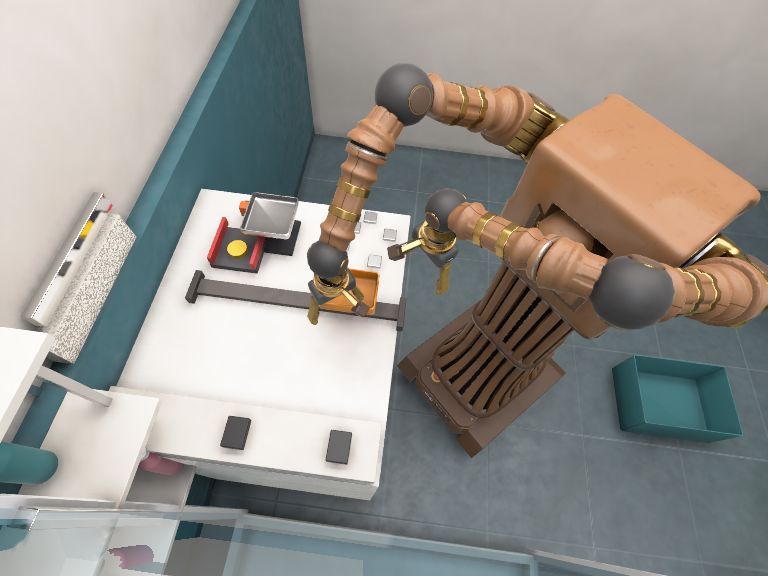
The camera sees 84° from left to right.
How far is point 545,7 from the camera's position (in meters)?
1.778

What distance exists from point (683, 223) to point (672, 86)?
182.2cm

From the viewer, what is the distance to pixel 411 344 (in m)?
1.926

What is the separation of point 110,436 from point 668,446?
1.998 metres

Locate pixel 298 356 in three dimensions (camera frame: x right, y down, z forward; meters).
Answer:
(-0.198, 0.159, 0.983)

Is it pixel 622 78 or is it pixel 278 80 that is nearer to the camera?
pixel 278 80

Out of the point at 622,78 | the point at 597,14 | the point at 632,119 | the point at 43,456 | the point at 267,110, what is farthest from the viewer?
the point at 622,78

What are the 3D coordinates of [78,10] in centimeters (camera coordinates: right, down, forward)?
(-54.8, -49.8, 76.0)

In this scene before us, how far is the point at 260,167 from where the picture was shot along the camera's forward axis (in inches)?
65.63

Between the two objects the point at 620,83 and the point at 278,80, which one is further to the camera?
the point at 620,83

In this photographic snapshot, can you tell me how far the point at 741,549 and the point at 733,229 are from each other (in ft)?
5.292

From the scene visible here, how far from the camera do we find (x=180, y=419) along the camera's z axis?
871mm

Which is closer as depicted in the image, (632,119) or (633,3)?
(632,119)

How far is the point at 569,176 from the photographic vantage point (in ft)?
2.404

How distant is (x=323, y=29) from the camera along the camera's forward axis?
77.75 inches

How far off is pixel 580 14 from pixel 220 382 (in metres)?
1.998

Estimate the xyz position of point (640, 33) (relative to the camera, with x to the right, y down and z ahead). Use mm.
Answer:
(1104, -1095, 1821)

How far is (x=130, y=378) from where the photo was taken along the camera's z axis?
0.940 metres

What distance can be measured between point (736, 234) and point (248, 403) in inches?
105.83

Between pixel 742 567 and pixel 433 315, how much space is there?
1.488 meters

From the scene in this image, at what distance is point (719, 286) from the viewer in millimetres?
590

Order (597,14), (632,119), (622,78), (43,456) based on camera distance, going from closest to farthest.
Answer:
(43,456) → (632,119) → (597,14) → (622,78)

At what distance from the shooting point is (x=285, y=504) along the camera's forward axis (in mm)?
1597
